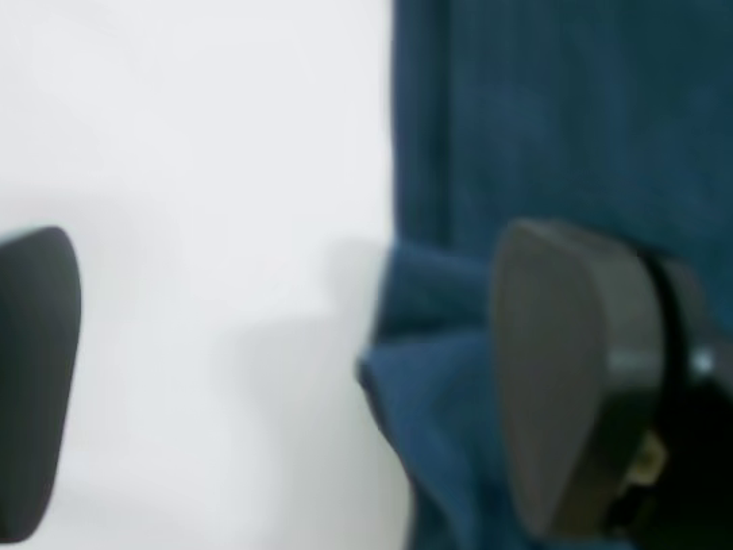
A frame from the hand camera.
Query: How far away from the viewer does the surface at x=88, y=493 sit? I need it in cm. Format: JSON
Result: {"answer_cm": 26.0}
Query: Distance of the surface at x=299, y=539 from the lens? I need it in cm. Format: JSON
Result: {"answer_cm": 24.1}
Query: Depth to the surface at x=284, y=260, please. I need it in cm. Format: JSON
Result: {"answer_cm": 23.3}
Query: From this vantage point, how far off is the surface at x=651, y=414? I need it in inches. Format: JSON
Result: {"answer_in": 3.0}
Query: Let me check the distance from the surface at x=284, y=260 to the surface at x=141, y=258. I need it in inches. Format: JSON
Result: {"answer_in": 2.1}
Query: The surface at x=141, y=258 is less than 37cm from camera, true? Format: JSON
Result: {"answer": true}
